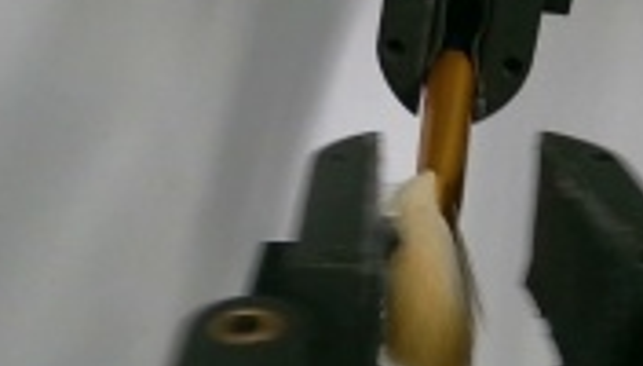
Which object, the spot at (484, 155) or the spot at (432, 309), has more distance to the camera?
For the spot at (484, 155) versus the spot at (432, 309), the deeper object is the spot at (484, 155).
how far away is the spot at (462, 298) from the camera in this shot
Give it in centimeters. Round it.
The range from the camera to the spot at (462, 298) is 8 centimetres.
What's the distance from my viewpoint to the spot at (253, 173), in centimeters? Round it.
In this image, the depth of the spot at (253, 173) is roughly 20 centimetres.
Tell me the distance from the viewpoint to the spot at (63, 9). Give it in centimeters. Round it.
In this image, the depth of the spot at (63, 9) is roughly 21 centimetres.
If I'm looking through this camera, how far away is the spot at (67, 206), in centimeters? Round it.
The distance between the lens and the spot at (67, 206) is 20 centimetres.
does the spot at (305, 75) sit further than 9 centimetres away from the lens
Yes
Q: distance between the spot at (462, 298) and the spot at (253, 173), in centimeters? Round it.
The spot at (462, 298) and the spot at (253, 173) sit about 13 centimetres from each other.
